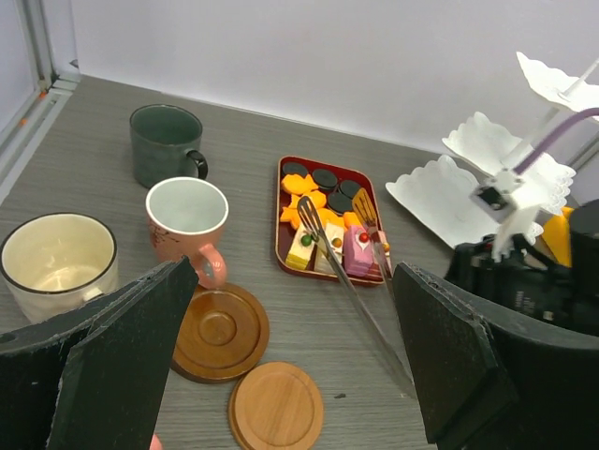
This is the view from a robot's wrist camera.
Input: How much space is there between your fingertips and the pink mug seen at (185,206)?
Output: About 29.7 centimetres
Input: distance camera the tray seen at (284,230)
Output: About 52.5 centimetres
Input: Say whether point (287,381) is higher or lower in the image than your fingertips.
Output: Lower
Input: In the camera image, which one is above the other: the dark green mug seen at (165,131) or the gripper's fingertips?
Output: The dark green mug seen at (165,131)
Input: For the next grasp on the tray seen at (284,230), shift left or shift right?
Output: Left
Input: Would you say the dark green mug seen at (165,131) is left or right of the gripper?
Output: Left
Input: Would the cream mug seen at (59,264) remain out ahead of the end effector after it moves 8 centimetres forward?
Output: Yes
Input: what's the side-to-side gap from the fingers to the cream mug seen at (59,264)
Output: 23.7 centimetres left
